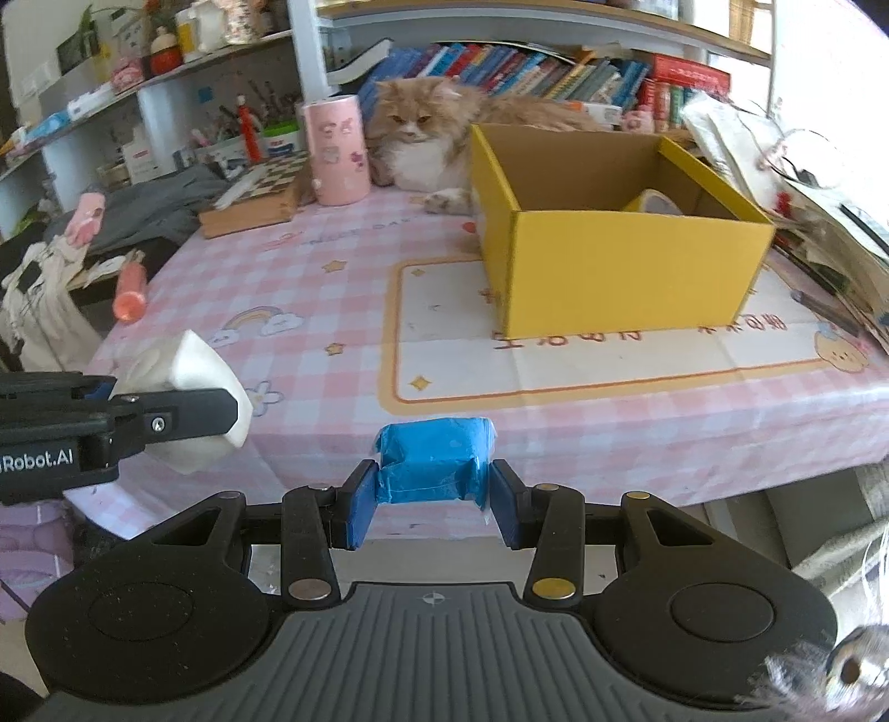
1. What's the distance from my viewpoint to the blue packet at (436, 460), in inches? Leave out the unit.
5.1
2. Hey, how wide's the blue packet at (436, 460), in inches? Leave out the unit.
1.4
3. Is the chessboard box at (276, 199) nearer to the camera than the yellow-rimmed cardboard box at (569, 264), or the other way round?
yellow-rimmed cardboard box
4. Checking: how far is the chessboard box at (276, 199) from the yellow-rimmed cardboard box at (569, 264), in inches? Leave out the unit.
17.4
